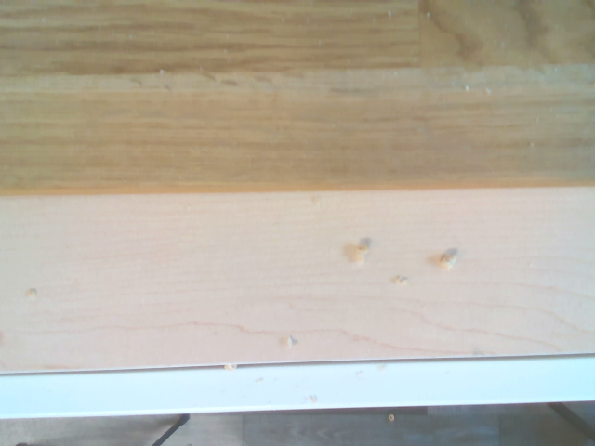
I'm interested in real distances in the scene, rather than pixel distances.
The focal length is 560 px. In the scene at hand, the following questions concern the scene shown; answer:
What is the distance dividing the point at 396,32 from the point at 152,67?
0.110m

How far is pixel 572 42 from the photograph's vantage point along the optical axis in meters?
0.253

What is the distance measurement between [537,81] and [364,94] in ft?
0.252

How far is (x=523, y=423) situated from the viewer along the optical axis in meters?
0.879

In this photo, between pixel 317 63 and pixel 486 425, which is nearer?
pixel 317 63

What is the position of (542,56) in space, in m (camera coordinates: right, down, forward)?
(0.109, -0.075, 0.253)

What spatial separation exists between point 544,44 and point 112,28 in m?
0.192

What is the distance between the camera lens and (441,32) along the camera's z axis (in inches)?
9.98

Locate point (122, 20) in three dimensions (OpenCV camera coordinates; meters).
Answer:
(-0.078, -0.091, 0.253)

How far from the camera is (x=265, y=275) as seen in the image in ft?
0.839

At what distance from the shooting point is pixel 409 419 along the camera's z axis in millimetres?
879

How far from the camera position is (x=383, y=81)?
25.2 cm

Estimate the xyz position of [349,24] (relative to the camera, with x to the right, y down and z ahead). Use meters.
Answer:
(0.023, -0.090, 0.253)

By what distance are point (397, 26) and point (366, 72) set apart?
0.025 meters

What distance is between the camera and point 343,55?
253 mm

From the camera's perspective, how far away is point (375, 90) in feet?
0.826

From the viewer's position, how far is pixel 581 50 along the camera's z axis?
25.3cm

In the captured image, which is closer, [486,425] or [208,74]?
[208,74]

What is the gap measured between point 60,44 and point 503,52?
197 mm

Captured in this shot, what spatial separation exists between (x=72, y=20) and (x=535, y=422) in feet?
2.874
